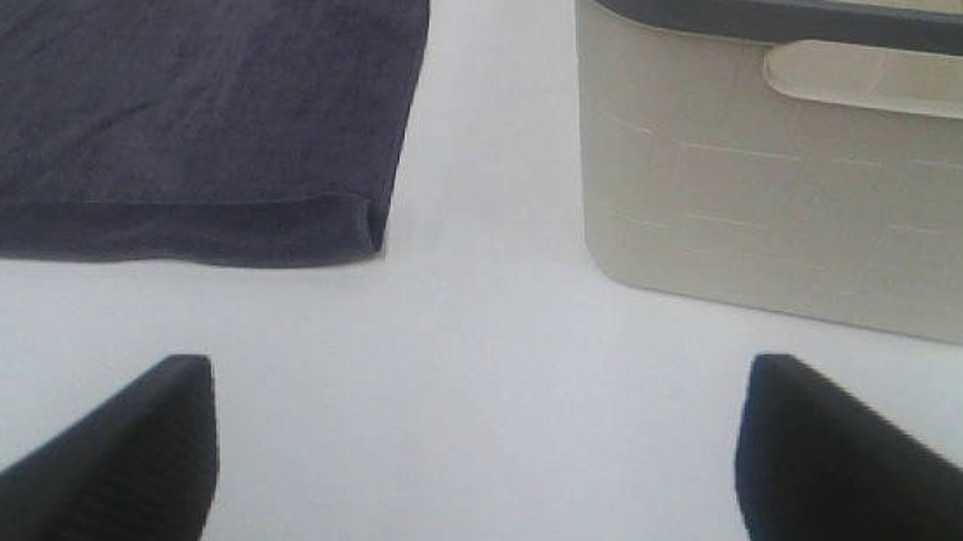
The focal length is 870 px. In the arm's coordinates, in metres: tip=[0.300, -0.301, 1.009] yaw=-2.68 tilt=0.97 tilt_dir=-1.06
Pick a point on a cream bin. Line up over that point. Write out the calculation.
Cream bin: at (791, 187)
Where the gripper would land: below the image
Gap right in the image: about 0.120 m
Gap up in the image: about 0.159 m
Image right, in the arm's axes = (cos(yaw), sin(yaw)) = (cos(-2.68), sin(-2.68)) = (-0.895, -0.445)
Image up, in the arm's axes = (-sin(yaw), cos(yaw)) = (0.445, -0.895)
Move = gap right * image right + gap up * image up = 0.120 * (-0.895, -0.445) + 0.159 * (0.445, -0.895) = (-0.037, -0.196) m
Target = tip + move = (0.300, -0.301) + (-0.037, -0.196) = (0.263, -0.497) m
Length of the move = sqrt((-0.037)^2 + (-0.196)^2) = 0.199 m
Lined up before moving (within 0.02 m)? 0.199 >= 0.02, so no
